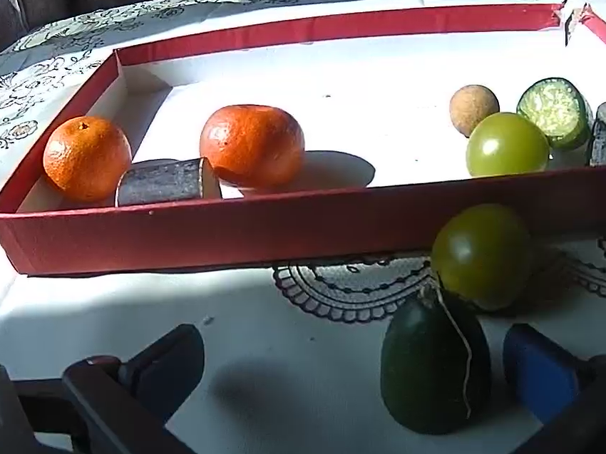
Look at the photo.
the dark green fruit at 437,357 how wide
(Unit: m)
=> 0.028 m
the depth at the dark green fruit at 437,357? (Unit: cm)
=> 12.7 cm
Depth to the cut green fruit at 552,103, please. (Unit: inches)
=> 8.8 in
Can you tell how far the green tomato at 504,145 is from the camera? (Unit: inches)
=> 8.0 in
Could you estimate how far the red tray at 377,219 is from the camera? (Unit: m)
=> 0.184 m
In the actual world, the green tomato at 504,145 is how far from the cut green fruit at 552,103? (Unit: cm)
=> 4.1 cm
